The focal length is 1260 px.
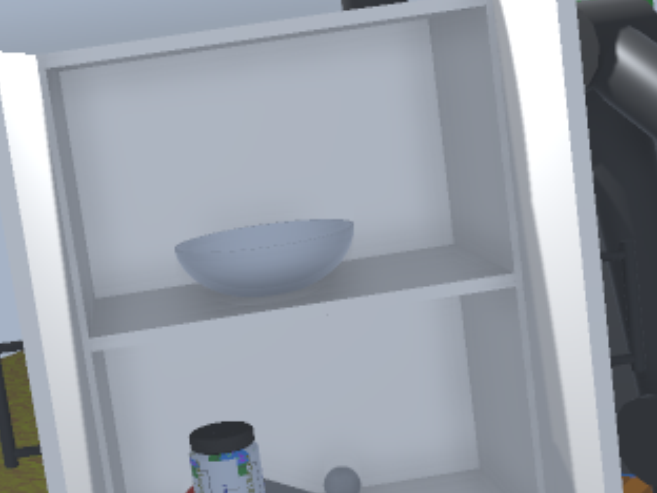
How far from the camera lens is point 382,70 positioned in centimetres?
134.9

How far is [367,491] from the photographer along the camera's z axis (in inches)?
54.55

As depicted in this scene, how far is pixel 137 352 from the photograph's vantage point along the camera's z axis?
1.345 metres

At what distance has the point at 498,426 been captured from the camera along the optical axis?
4.310 ft

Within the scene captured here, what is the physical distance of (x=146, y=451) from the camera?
1.360 metres

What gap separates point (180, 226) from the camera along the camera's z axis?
133.6 centimetres

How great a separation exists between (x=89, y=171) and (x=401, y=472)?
0.476 m

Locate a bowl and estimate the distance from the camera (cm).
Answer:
[268,262], 116.3 cm

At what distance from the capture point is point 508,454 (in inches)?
50.72

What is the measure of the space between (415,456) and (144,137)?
1.508ft

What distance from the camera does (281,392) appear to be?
137.5 centimetres

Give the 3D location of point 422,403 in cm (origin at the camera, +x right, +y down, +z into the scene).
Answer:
(10.2, 17.3, 140.2)

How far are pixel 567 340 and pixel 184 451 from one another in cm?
49.9

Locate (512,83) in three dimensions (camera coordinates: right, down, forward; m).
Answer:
(0.157, -0.140, 1.106)
